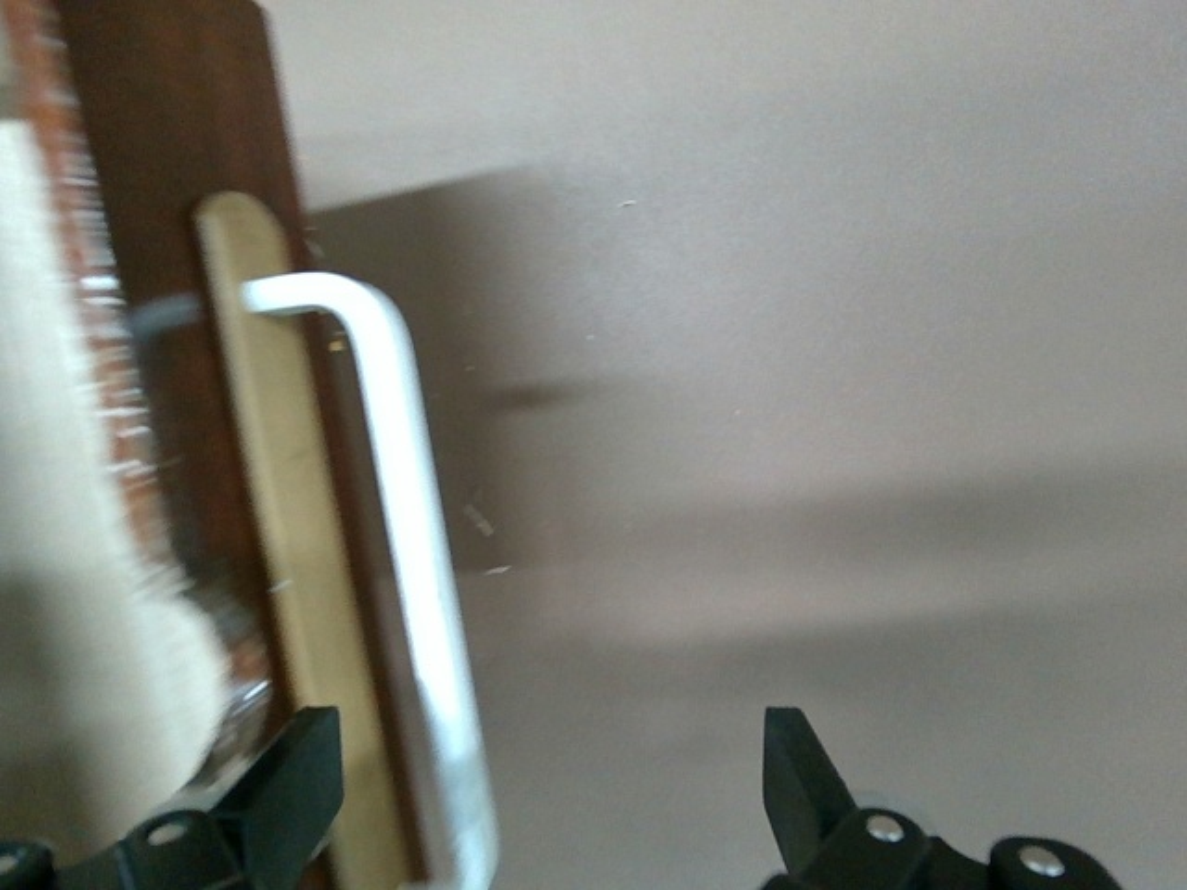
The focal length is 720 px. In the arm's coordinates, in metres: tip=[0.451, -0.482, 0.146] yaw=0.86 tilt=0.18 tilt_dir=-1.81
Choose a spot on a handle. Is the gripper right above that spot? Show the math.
Handle: at (384, 360)
Spot straight below the gripper: (630, 539)
Error right in the image: about -0.045 m
Error up in the image: about 0.083 m
Image right, in the arm's axes = (cos(yaw), sin(yaw)) = (cos(0.86), sin(0.86)) = (0.652, 0.758)
Image up, in the arm's axes = (-sin(yaw), cos(yaw)) = (-0.758, 0.652)
Move = error right * image right + error up * image up = -0.045 * (0.652, 0.758) + 0.083 * (-0.758, 0.652) = (-0.092, 0.020) m
New position = tip + move = (0.451, -0.482) + (-0.092, 0.020) = (0.359, -0.462) m
Distance to move = sqrt((-0.092)^2 + 0.020^2) = 0.094 m
Lined up (within 0.02 m)? 0.094 >= 0.02, so no
